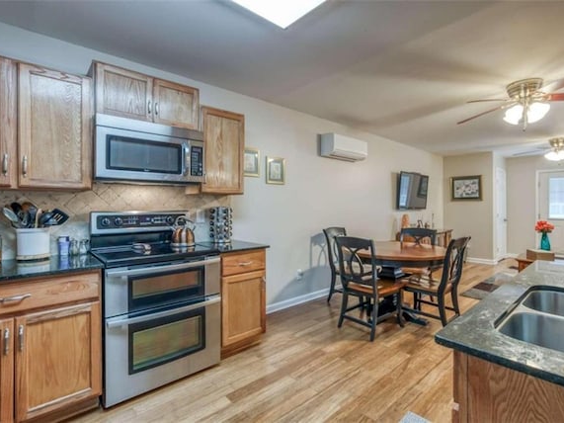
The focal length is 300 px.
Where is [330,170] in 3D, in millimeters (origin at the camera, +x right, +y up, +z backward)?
(677, 571, -4222)

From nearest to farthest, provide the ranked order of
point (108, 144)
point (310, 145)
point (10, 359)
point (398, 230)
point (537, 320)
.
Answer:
1. point (537, 320)
2. point (10, 359)
3. point (108, 144)
4. point (310, 145)
5. point (398, 230)

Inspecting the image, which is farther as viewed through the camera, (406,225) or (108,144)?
(406,225)

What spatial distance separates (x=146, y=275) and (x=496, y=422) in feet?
6.16

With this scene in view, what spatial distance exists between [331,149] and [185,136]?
6.88 ft

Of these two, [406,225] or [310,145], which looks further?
[406,225]

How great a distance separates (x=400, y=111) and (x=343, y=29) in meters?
1.95

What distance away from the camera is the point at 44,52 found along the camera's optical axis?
2.16 meters

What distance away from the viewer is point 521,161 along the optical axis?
267 inches

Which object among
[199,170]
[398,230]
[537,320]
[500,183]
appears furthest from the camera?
[500,183]

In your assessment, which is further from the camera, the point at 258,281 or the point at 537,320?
the point at 258,281

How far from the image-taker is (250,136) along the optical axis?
10.9ft

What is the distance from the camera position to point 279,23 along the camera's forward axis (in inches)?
73.4

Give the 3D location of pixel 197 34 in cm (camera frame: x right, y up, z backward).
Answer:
(-58, 121, -210)

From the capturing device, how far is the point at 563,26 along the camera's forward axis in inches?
75.4

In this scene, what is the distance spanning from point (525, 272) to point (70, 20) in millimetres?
3139

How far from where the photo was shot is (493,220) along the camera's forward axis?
6176 millimetres

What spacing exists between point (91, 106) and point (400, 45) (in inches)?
86.4

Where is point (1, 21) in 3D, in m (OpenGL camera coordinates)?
(-1.80, 1.23, -2.01)

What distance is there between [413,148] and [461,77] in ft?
11.0

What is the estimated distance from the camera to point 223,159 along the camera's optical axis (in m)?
2.72

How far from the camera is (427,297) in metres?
4.01

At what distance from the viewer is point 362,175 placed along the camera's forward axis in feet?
15.7
